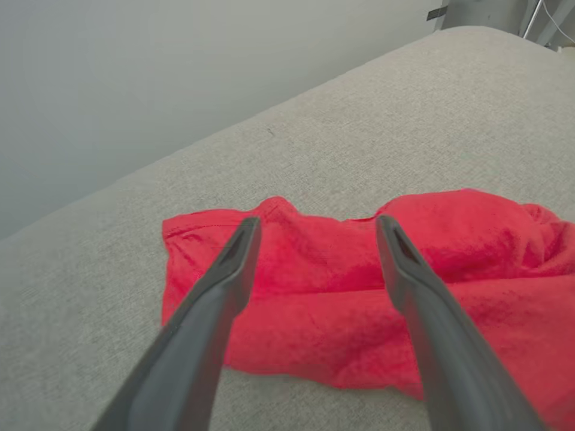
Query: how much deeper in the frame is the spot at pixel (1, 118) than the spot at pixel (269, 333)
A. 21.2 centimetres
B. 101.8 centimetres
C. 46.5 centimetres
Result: A
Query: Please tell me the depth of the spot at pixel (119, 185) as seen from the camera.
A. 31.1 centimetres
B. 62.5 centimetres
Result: A
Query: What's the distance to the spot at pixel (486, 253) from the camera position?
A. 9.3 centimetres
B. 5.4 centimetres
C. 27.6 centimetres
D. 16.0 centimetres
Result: D
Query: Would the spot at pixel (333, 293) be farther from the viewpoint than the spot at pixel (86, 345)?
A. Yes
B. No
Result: B
